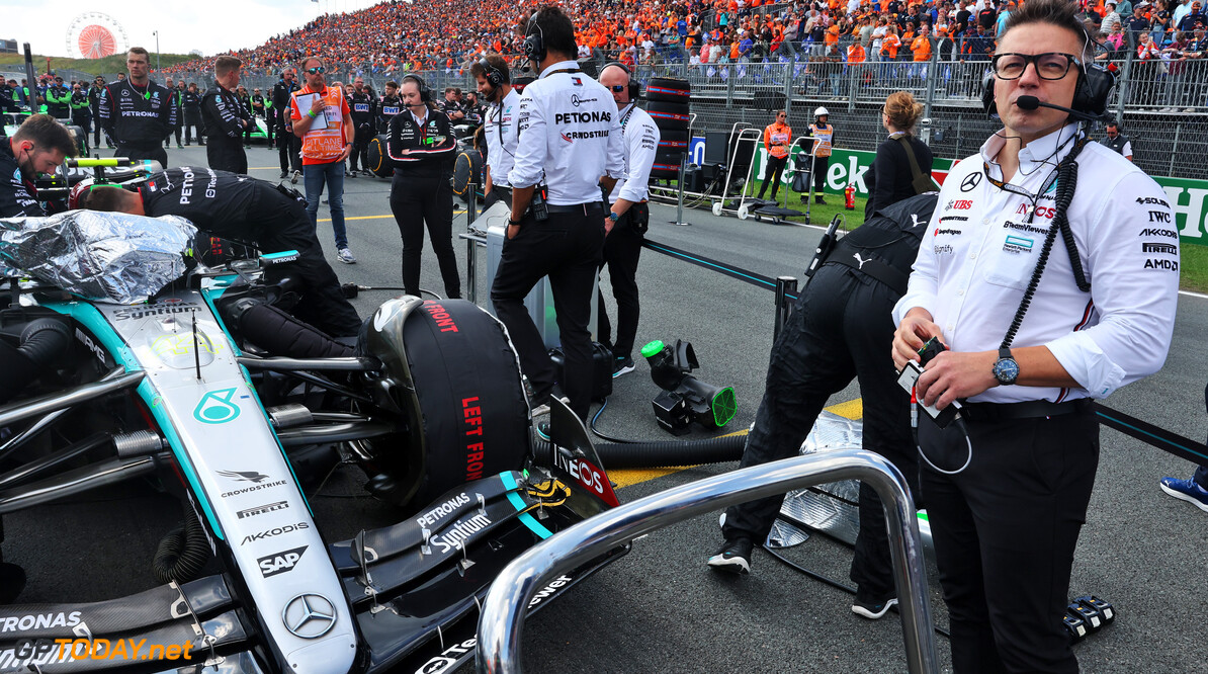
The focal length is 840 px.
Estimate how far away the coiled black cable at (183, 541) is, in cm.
254.3
